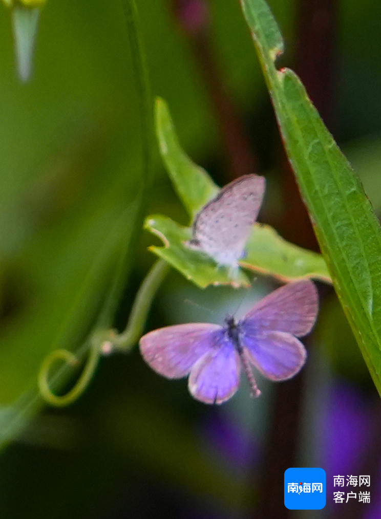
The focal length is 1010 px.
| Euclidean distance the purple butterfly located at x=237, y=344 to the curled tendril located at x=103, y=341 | 25 millimeters |
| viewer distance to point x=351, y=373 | 193 millimeters |
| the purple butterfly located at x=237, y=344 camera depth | 134 millimeters |
